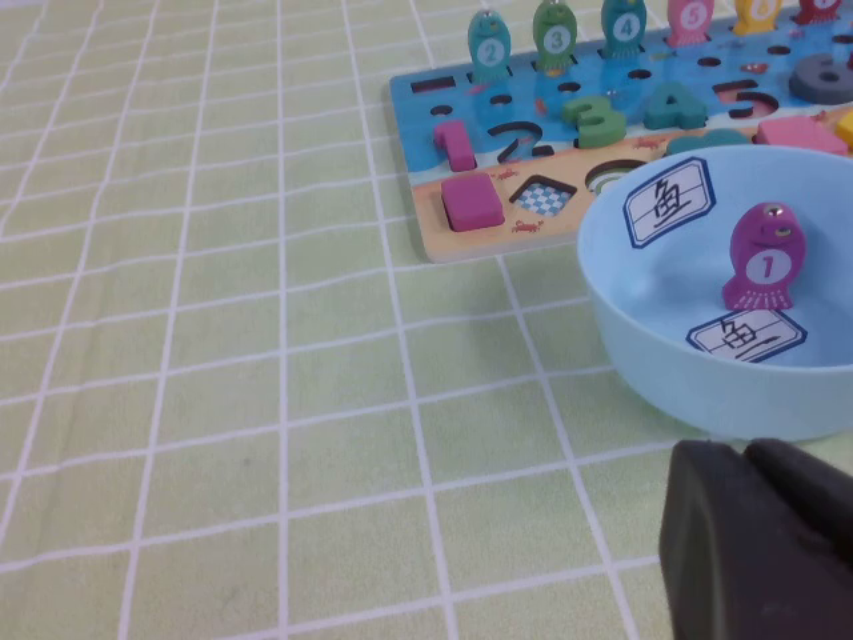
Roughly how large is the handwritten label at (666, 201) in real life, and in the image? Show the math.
Real span ≈ 3.6 cm
Edges: (626, 223), (709, 179)
Span in the image = sqrt((709 - 626)^2 + (223 - 179)^2) = 94 px
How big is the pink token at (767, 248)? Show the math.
Real span ≈ 4.0 cm
Edges: (758, 308), (775, 203)
Span in the image = sqrt((775 - 758)^2 + (308 - 203)^2) = 106 px
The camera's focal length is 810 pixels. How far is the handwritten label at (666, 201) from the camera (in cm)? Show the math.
Distance from the camera = focal length * real span / span in the image = 810 * 3.6 / 94 = 31.0 cm
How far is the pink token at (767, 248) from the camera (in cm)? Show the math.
Distance from the camera = focal length * real span / span in the image = 810 * 4.0 / 106 = 30.6 cm
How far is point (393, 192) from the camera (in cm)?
39.8
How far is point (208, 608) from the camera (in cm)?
24.2
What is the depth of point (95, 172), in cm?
44.9
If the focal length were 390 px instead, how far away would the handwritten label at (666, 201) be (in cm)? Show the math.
Distance from the camera = focal length * real span / span in the image = 390 * 3.6 / 94 = 14.9 cm
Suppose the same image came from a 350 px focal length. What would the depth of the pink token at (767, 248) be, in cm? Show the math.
Distance from the camera = focal length * real span / span in the image = 350 * 4.0 / 106 = 13.2 cm
